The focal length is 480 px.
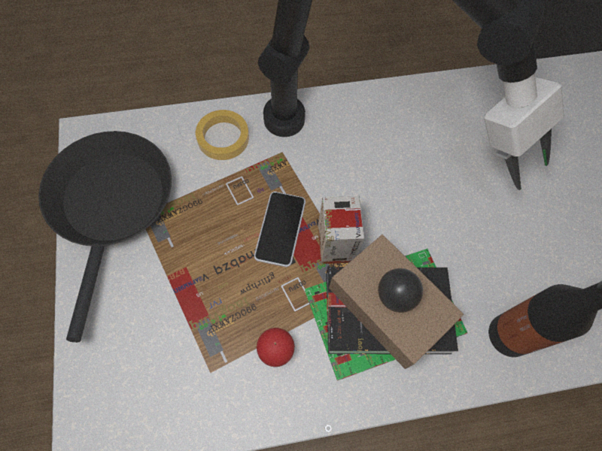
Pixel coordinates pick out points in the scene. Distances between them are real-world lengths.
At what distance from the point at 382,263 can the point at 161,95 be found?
4.744 ft

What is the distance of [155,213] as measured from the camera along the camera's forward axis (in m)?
0.92

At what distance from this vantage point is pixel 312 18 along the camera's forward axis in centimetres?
209.8

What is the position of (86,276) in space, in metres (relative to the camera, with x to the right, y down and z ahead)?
(-0.360, 0.086, 0.810)

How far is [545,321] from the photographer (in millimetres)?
669

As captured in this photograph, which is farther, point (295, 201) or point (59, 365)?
point (295, 201)

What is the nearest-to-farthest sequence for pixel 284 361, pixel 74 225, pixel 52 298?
pixel 284 361
pixel 74 225
pixel 52 298

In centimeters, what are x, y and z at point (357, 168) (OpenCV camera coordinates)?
(11.4, -11.4, 97.3)

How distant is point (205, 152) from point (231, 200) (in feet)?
0.38

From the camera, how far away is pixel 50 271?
5.304 ft

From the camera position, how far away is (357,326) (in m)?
0.80

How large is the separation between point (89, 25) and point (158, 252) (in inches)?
62.64

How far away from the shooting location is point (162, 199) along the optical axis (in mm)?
915

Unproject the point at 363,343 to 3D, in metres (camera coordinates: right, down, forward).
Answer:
(0.101, 0.192, 0.789)

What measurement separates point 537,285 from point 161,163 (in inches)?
29.11

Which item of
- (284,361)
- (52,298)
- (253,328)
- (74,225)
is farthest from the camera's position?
(52,298)

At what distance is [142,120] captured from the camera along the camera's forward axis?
1.00 metres

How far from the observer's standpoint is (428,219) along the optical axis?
93.3 centimetres

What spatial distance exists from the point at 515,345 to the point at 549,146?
32.8cm

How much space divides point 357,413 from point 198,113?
66.4 cm

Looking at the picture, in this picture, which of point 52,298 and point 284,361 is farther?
point 52,298

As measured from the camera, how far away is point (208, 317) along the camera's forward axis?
84.5 cm

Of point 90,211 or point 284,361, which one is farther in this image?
point 90,211
